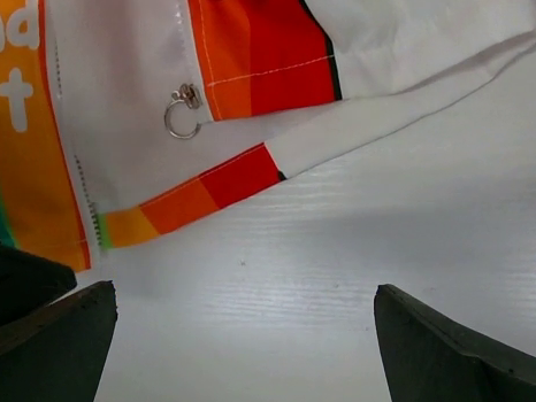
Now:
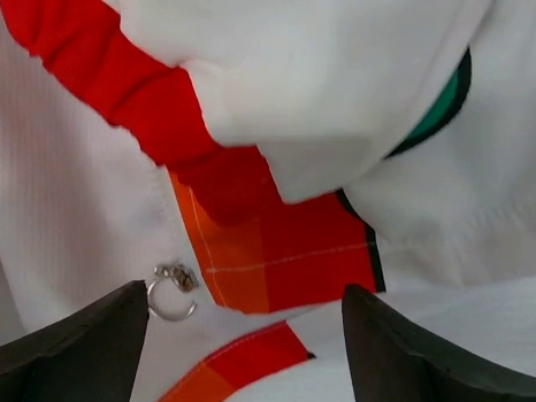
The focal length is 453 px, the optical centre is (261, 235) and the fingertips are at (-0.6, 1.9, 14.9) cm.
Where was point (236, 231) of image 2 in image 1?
[231, 42]
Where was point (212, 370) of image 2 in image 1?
[203, 185]
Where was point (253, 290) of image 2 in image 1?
[240, 97]
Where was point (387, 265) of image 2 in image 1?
[342, 76]
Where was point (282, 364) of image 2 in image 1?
[259, 185]
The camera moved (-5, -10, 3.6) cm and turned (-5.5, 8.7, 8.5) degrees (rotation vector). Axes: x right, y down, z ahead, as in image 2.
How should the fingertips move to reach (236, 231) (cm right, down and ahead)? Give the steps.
In image 1: (231, 42)
Lens distortion: small
Without the rotation = (231, 42) rotated by (5.5, -8.7, -8.5) degrees = (124, -5)
Parallax in y = -5 - 231 = -236 px
Pixels from centre = -5 - 235 = -240 px
Depth = (focal length * move down - pixels from centre * move ahead) / parallax = (453 * (-10) - (-240) * 3.6) / (-236) = (-4530 - (-864)) / (-236) = -3666 / (-236) = 15.5 cm
Right of the camera = (x - centre x) * depth / focal length = (236 - 261) * 15.5 / 453 = -0.9 cm
Down from the camera = (y - centre y) * depth / focal length = (231 - 235) * 15.5 / 453 = -0.1 cm
From the fingertips = (right, down, depth) - fingertips = (-0.9, -0.1, 15.5) - (-0.6, 1.9, 14.9) = (-0.3, -2.0, 0.6) cm
Between the fingers? no
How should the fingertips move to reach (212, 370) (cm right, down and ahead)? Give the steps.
In image 1: (203, 185)
Lens distortion: small
Without the rotation = (203, 185) rotated by (5.5, -8.7, -8.5) degrees = (119, 153)
Parallax in y = 153 - 370 = -217 px
Pixels from centre = 153 - 235 = -82 px
Depth = (focal length * move down - pixels from centre * move ahead) / parallax = (453 * (-10) - (-82) * 3.6) / (-217) = (-4530 - (-295.2)) / (-217) = -4234.8 / (-217) = 19.5 cm
Right of the camera = (x - centre x) * depth / focal length = (212 - 261) * 19.5 / 453 = -2.1 cm
Down from the camera = (y - centre y) * depth / focal length = (370 - 235) * 19.5 / 453 = 5.8 cm
From the fingertips = (right, down, depth) - fingertips = (-2.1, 5.8, 19.5) - (-0.6, 1.9, 14.9) = (-1.5, 3.9, 4.6) cm
Between the fingers? no
